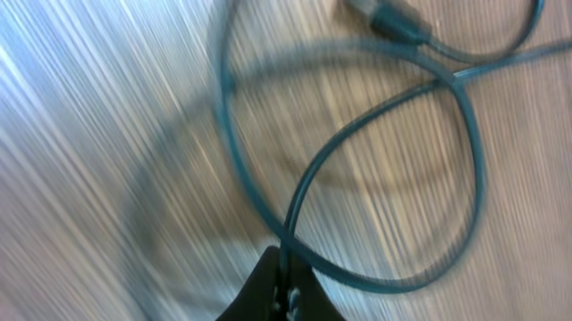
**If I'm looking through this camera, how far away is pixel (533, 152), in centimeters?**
13.3

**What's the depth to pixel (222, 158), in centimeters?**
9.9

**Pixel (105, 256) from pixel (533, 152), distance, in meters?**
0.182

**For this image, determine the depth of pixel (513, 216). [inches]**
5.4

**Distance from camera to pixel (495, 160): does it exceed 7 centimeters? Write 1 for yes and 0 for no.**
1

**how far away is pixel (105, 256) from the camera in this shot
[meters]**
0.096

